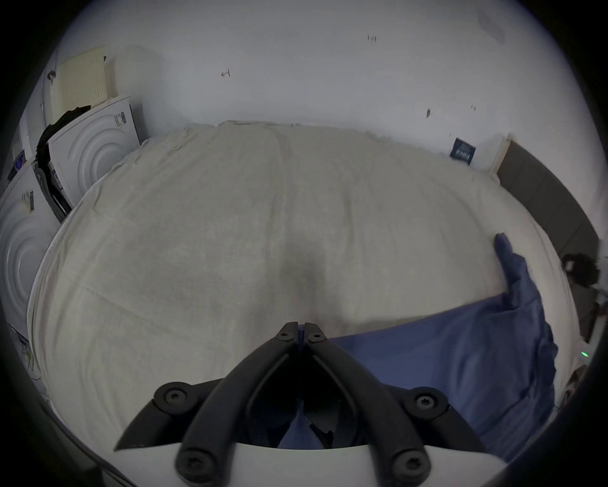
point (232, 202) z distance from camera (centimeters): 26.2
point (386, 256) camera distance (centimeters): 21.6
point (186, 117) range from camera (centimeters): 68.8
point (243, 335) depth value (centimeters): 14.9
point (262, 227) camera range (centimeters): 23.1
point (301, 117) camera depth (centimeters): 71.1
